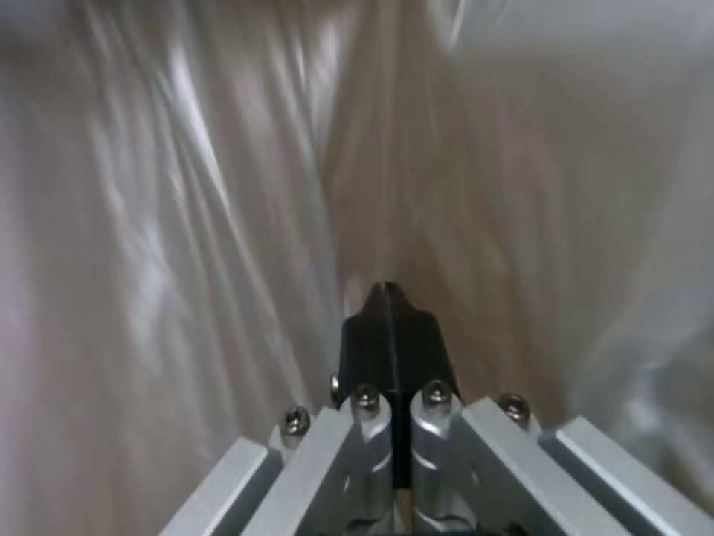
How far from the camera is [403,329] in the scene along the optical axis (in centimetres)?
11.9
